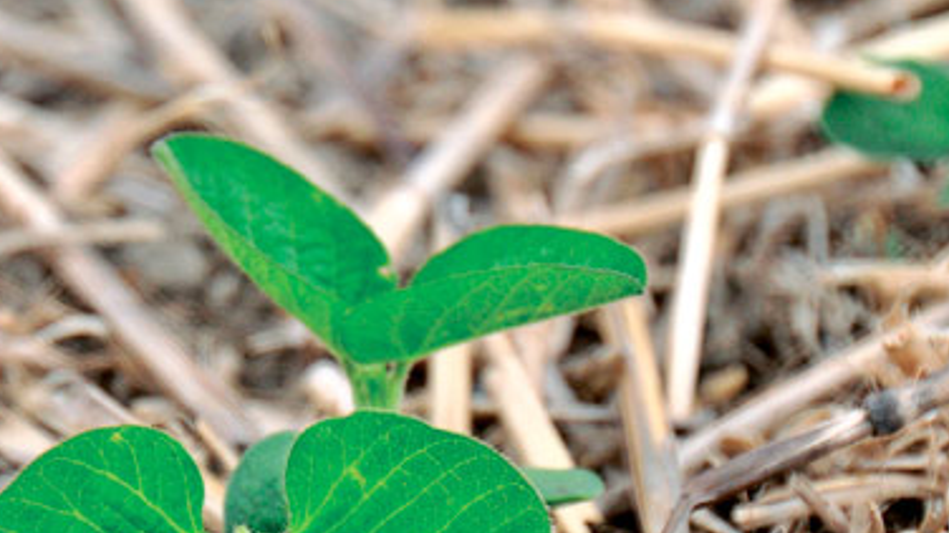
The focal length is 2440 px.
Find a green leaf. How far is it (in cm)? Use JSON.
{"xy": [490, 291], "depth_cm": 26.4}
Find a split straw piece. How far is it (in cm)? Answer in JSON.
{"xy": [647, 39], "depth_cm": 38.3}
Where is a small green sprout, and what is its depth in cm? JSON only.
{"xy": [321, 468], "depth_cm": 26.2}
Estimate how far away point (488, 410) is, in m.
0.332
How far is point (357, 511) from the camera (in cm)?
26.4
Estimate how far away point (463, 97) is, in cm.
39.9
